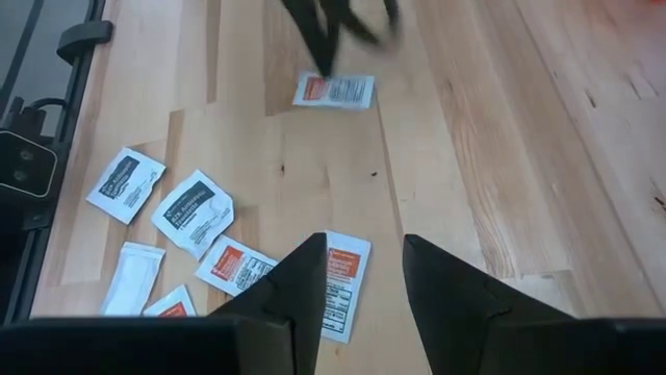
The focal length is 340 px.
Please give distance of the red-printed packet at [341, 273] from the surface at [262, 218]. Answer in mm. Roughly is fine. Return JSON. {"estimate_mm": 68}
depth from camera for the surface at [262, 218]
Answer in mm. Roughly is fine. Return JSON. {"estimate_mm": 236}
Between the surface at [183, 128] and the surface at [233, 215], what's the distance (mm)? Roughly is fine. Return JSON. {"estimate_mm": 96}
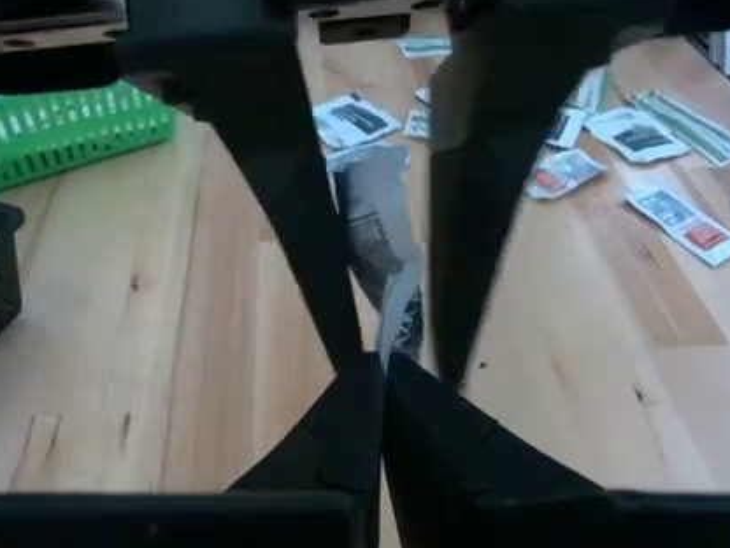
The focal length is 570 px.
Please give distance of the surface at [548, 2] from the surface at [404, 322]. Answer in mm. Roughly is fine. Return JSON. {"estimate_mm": 60}
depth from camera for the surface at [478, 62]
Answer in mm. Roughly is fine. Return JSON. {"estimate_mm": 99}
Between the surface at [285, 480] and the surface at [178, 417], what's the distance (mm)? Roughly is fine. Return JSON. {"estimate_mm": 180}
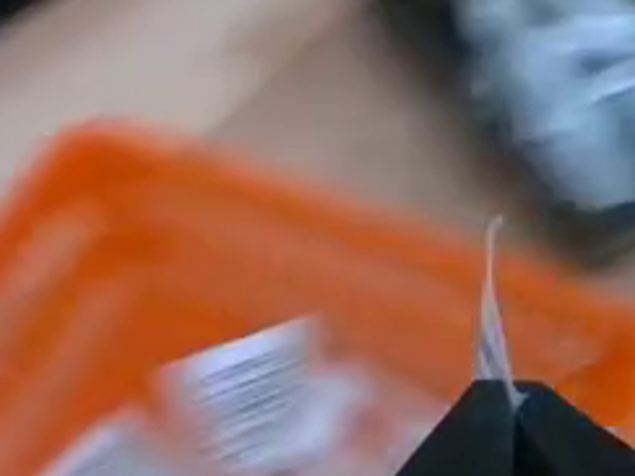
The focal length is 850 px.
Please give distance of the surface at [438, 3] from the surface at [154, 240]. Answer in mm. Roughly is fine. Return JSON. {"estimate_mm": 146}
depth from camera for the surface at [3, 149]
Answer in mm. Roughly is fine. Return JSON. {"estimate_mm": 294}
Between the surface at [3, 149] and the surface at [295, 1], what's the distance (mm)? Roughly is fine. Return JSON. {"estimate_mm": 117}
